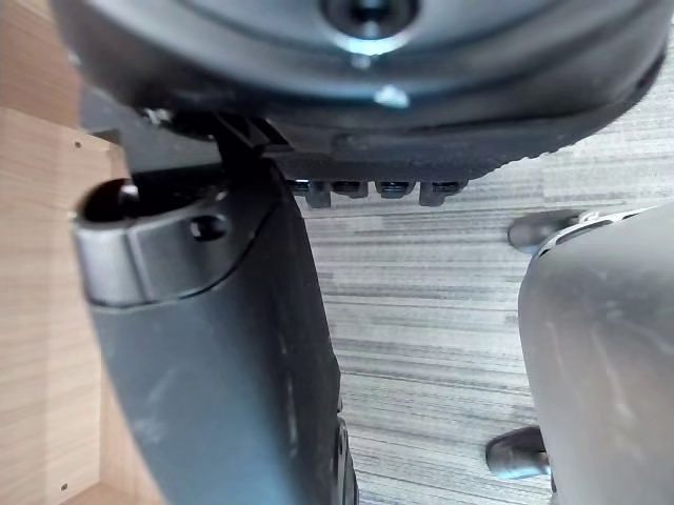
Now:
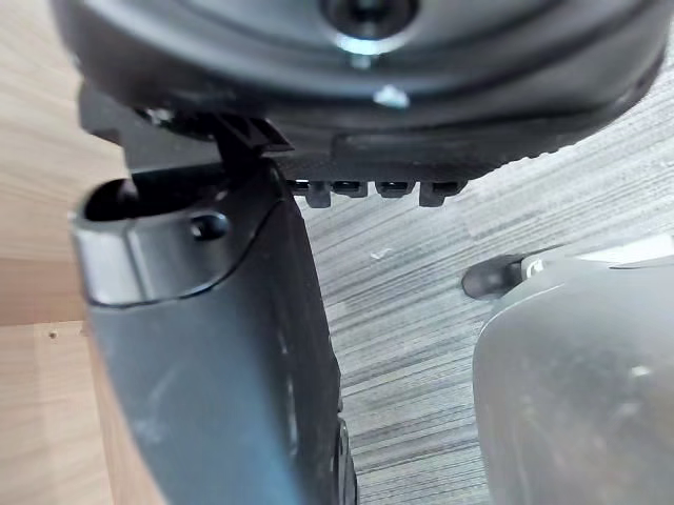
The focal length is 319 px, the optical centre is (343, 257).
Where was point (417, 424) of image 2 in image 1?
[409, 352]
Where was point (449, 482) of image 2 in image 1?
[419, 408]
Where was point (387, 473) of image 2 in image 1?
[364, 383]
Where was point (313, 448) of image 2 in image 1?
on the gripper
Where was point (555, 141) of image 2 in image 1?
on the gripper
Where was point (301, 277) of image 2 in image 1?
on the gripper
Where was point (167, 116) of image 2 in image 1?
on the gripper
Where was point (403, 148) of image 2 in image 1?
on the gripper
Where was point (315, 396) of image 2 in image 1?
on the gripper
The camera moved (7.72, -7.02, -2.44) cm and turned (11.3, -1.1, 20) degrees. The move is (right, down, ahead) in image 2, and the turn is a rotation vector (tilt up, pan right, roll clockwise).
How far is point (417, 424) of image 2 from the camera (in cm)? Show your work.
Match in image 1: (409, 352)
Lens distortion: small
Without the rotation = (409, 352) rotated by (-11.3, 1.1, -20) degrees = (463, 392)
Parallax in x = 463 - 417 = 46 px
Pixels from centre = 463 - 343 = 120 px
Depth = (focal length * move right - pixels from centre * move ahead) / parallax = (319 * 7.72 - 120 * (-2.44)) / 46 = (2462.68 - (-292.8)) / 46 = 2755.48 / 46 = 59.9 cm
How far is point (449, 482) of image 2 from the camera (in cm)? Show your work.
Match in image 1: (419, 408)
Lens distortion: small
Without the rotation = (419, 408) rotated by (-11.3, 1.1, -20) degrees = (499, 451)
Parallax in x = 499 - 449 = 50 px
Pixels from centre = 499 - 343 = 156 px
Depth = (focal length * move right - pixels from centre * move ahead) / parallax = (319 * 7.72 - 156 * (-2.44)) / 50 = (2462.68 - (-380.64)) / 50 = 2843.32 / 50 = 56.9 cm
